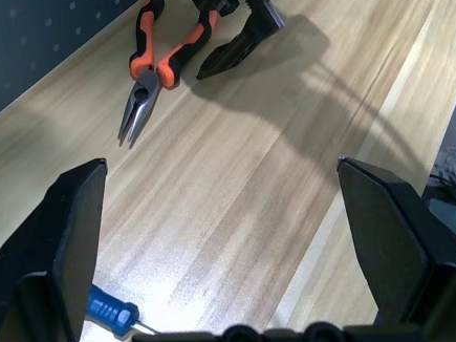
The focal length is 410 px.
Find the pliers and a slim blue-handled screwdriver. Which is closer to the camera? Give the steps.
Pliers: at (152, 76), depth ≈ 34.6 cm
Slim blue-handled screwdriver: at (117, 315), depth ≈ 24.4 cm
Comparison: 24.4 < 34.6
Answer: slim blue-handled screwdriver
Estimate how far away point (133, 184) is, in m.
0.300
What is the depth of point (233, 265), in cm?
27.3
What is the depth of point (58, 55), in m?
0.353
